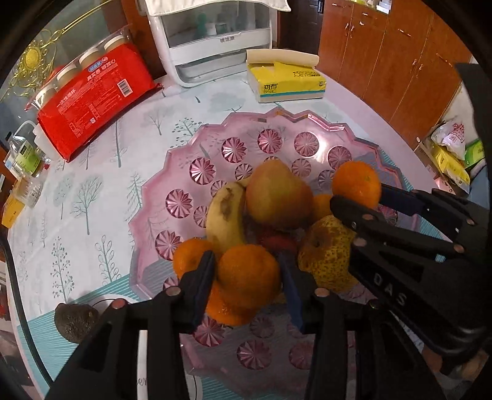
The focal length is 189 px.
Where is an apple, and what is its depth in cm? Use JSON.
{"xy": [277, 197], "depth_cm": 15.3}
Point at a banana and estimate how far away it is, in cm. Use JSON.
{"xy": [224, 215], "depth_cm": 17.2}
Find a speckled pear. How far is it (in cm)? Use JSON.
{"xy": [325, 255], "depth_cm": 13.5}
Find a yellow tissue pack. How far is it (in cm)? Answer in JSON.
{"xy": [289, 83], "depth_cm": 27.5}
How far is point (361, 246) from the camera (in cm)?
7.4
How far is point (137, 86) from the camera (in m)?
0.315
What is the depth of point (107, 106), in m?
0.291
